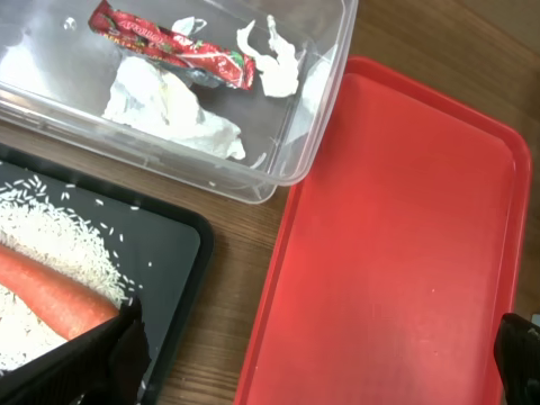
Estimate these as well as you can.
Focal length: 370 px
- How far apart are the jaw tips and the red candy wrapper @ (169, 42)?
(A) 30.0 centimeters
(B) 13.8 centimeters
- (A)
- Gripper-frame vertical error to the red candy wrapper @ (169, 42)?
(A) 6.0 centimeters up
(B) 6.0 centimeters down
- (A)
